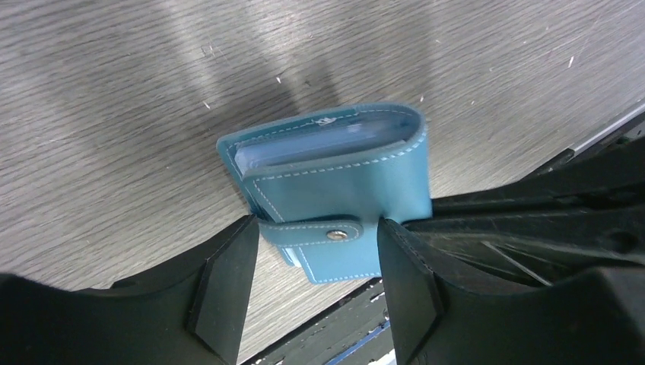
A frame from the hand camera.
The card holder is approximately 7.7 cm in width.
